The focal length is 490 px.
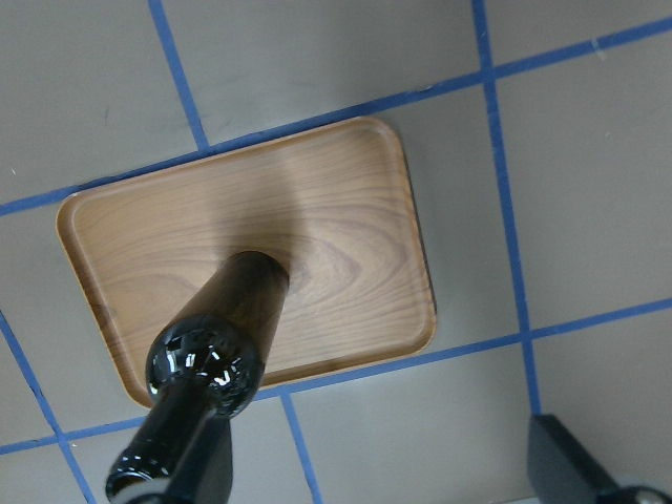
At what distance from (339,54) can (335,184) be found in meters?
0.114

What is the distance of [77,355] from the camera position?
1.639ft

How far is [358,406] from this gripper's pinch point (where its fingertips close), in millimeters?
359

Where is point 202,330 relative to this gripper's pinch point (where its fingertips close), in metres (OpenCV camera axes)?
(-0.094, -0.011, 0.129)

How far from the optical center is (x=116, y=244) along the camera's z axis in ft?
1.550

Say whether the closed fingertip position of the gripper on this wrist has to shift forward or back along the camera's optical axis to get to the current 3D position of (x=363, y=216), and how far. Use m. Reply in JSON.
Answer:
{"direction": "forward", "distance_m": 0.299}

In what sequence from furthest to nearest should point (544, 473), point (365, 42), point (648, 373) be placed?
point (648, 373), point (365, 42), point (544, 473)

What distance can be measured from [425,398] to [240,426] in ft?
0.645

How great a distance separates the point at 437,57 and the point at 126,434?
1.607 feet

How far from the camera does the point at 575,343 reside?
48.2cm

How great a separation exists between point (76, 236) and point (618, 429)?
58.1 centimetres

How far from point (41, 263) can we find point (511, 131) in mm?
466

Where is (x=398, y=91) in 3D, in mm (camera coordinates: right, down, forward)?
(51, -141, 430)

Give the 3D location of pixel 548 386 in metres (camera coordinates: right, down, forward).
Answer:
(0.211, 0.138, 0.494)

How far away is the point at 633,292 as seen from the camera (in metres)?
0.469

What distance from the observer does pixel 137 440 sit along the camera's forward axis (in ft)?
0.737

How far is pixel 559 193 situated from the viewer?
45.0cm

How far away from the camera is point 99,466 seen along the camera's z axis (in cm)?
52.9

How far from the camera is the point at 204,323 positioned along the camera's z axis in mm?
294

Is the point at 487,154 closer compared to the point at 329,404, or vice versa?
the point at 487,154

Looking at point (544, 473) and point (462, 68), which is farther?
point (462, 68)

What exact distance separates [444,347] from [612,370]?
17.1cm

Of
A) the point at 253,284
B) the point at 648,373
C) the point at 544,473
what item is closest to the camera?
the point at 544,473

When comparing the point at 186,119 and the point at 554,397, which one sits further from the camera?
the point at 554,397

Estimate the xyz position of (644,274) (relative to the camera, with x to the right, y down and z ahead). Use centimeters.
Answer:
(29.1, 2.2, 46.5)

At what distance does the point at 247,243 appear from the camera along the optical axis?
0.466 meters

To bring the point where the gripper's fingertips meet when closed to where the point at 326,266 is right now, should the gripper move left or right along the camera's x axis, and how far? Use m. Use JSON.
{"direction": "left", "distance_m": 0.026}
